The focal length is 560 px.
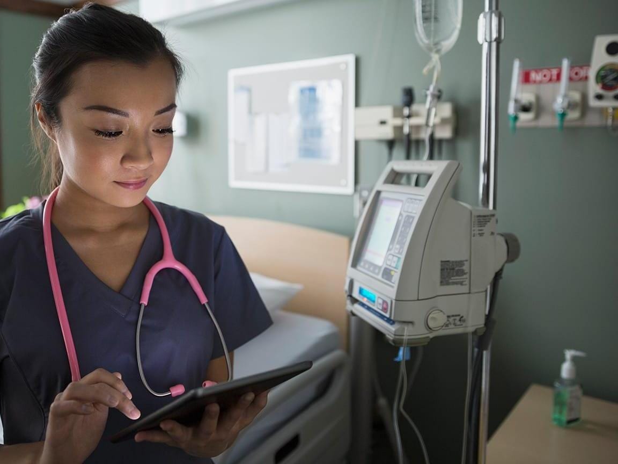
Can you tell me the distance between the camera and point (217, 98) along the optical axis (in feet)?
8.41

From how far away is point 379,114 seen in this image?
1910 mm

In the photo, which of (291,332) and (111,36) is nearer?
(111,36)

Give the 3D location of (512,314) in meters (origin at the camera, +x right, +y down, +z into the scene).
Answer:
(0.64, 0.26, 1.80)

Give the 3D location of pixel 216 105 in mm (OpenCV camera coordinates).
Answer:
(-427, -585, 2570)

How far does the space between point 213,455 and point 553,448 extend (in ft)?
2.90

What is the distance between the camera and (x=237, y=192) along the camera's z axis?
254cm

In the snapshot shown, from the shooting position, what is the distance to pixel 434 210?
1.08 m

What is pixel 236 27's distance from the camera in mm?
2444

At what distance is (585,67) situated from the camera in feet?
5.27

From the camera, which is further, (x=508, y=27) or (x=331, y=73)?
(x=331, y=73)

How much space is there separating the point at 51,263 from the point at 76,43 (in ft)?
1.18

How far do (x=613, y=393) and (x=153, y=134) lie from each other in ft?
4.92

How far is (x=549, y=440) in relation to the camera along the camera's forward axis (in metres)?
1.42

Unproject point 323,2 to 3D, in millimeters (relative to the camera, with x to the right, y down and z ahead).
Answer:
(55, -878, 2149)

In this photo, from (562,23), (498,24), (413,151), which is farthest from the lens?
(413,151)

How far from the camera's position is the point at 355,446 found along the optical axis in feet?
6.52

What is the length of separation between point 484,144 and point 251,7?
1511 millimetres

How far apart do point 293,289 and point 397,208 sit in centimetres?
90

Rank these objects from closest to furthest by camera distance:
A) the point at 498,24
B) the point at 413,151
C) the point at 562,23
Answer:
1. the point at 498,24
2. the point at 562,23
3. the point at 413,151

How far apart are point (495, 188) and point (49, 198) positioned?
882 mm

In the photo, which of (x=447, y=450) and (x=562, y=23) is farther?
(x=447, y=450)

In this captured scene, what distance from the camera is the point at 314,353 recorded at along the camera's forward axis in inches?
71.0
